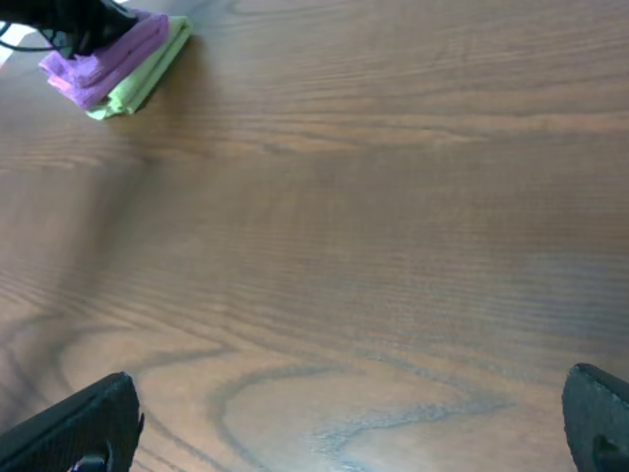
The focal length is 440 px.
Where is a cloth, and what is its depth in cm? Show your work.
Pixel: (84, 76)
Edges: (56, 88), (167, 29)
Span in the image = sqrt((167 - 56)^2 + (88 - 29)^2) = 126 px
Actual span ≈ 15.4 cm
Distance from the camera = focal length * actual span / span in the image = 440 * 15.4 / 126 = 53.8 cm
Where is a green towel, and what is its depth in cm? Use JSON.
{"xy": [123, 100], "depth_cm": 53.1}
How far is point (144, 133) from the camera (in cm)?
52.0
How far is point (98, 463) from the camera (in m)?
0.087
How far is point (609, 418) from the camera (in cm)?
7.6
